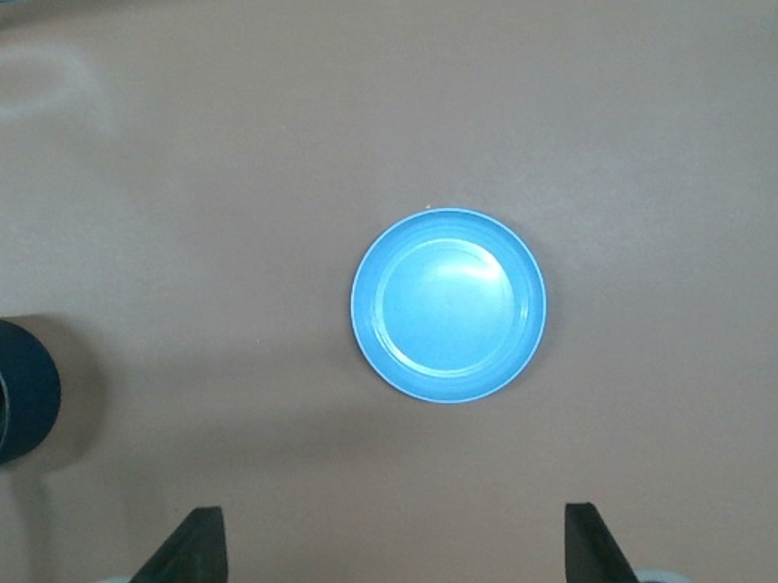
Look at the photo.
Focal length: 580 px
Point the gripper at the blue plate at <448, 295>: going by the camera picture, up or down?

up

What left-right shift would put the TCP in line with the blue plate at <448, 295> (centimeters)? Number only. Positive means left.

-3.0

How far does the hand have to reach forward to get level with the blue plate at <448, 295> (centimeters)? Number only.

43.2

